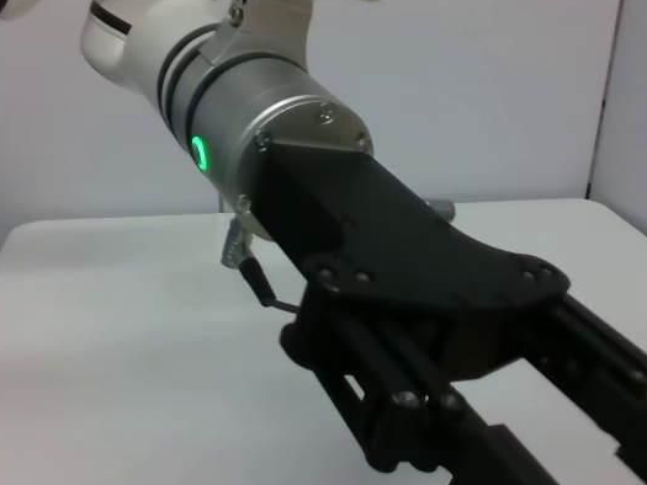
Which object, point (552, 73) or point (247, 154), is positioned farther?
point (552, 73)

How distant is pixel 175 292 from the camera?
1.977ft

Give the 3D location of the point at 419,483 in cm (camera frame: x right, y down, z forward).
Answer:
(5.3, 13.3, 41.2)

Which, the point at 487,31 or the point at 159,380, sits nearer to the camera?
the point at 159,380

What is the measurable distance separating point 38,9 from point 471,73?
405mm

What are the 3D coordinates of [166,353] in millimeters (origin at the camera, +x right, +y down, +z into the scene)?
(-109, 78, 522)

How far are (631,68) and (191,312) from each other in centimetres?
49.3

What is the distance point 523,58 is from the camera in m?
0.75

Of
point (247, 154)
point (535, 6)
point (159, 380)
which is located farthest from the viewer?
point (535, 6)

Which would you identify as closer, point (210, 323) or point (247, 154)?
point (247, 154)

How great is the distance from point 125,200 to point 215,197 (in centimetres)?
8.8

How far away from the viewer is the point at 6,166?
706 mm

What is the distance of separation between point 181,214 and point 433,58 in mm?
293

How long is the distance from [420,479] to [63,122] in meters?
0.48

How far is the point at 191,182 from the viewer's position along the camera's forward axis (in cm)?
74.5

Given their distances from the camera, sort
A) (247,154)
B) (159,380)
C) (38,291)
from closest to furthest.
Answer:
(247,154), (159,380), (38,291)

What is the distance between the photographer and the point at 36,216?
73.1 centimetres

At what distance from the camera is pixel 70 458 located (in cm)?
42.5

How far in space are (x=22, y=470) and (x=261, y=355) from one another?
6.69 inches

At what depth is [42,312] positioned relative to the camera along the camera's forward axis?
22.49 inches

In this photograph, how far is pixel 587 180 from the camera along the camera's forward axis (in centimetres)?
82.5

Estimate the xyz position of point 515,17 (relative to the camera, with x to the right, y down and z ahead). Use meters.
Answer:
(0.187, -0.219, 0.734)

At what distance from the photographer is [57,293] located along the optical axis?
598 millimetres
